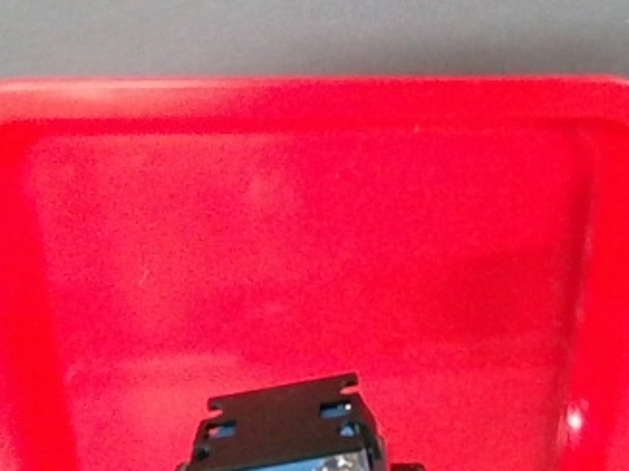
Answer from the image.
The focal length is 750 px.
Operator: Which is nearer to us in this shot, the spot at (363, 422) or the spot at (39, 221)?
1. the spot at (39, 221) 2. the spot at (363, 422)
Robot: 2
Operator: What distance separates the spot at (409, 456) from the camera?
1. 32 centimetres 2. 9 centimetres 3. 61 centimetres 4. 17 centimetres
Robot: 1
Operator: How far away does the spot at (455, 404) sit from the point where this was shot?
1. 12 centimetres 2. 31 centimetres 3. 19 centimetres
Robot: 2
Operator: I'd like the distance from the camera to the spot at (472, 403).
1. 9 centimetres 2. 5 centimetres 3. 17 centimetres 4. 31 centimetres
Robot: 4
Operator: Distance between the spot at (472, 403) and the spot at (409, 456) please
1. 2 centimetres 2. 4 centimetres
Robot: 2
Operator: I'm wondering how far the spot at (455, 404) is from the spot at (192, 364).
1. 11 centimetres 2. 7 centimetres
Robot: 1
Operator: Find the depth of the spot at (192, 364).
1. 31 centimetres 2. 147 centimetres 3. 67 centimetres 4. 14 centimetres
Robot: 1
